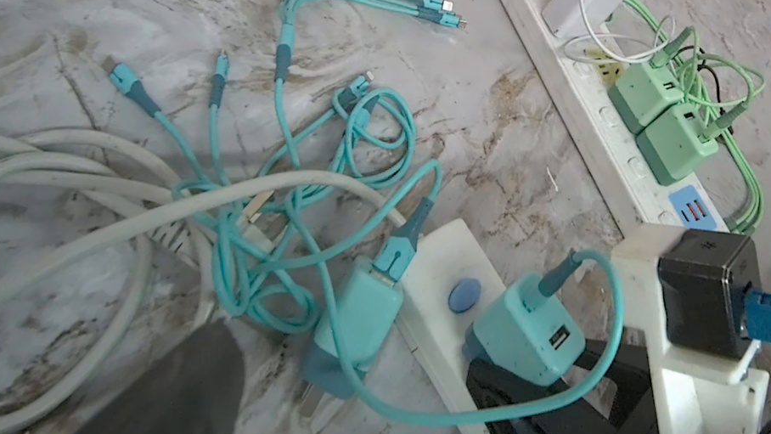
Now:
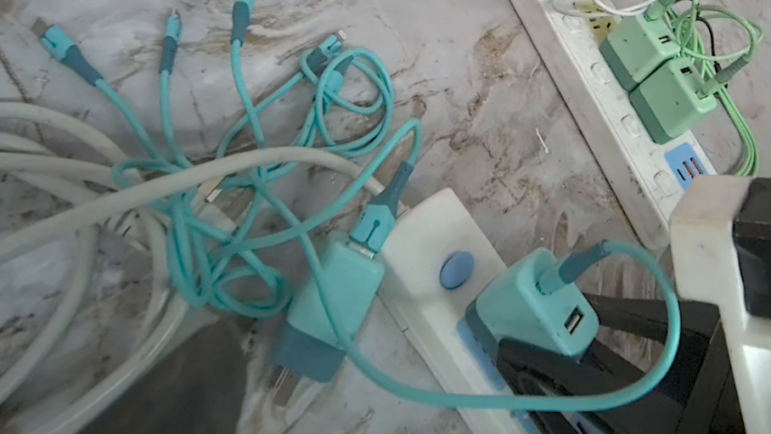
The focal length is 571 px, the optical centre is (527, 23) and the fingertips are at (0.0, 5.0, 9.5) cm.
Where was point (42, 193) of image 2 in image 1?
[106, 210]
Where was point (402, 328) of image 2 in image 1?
[412, 349]
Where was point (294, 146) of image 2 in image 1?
[326, 171]
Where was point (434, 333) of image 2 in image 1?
[442, 355]
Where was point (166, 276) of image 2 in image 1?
[211, 289]
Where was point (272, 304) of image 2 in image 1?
[303, 322]
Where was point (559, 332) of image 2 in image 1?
[545, 348]
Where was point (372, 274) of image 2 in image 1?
[392, 301]
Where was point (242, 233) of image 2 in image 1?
[278, 254]
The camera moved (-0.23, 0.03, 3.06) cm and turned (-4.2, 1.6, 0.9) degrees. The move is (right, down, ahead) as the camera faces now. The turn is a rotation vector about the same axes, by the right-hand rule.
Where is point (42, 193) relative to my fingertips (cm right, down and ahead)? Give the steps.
Same point in image 1: (106, 210)
Lens distortion: small
Corrected for the turn = (106, 210) rotated by (4.2, -1.6, -0.9) degrees = (93, 175)
Parallax in x = 93 - 42 = 51 px
Pixels from centre = 93 - 527 = -434 px
Depth = (focal length × move right - pixels from centre × move ahead) / parallax = (571 × (-0.23) - (-434) × 3.06) / 51 = (-131.33 - (-1328.04)) / 51 = 1196.71 / 51 = 23.5 cm
Right of the camera ≈ -20.0 cm
Down from the camera ≈ 6.5 cm
Offset = (right, down, depth) - fingertips = (-20.0, 6.5, 23.5) - (0.0, 5.0, 9.5) = (-20.0, 1.5, 14.0) cm
Would closing now pinch that exact spot? no
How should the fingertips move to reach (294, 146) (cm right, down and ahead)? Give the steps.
Same point in image 1: (326, 171)
Lens distortion: small
Corrected for the turn = (326, 171) rotated by (4.2, -1.6, -0.9) degrees = (313, 132)
Parallax in x = 313 - 294 = 19 px
Pixels from centre = 313 - 527 = -214 px
Depth = (focal length × move right - pixels from centre × move ahead) / parallax = (571 × (-0.23) - (-214) × 3.06) / 19 = (-131.33 - (-654.84)) / 19 = 523.51 / 19 = 27.6 cm
Right of the camera ≈ -11.3 cm
Down from the camera ≈ 5.5 cm
Offset = (right, down, depth) - fingertips = (-11.3, 5.5, 27.6) - (0.0, 5.0, 9.5) = (-11.3, 0.5, 18.1) cm
Would closing now pinch that exact spot? no
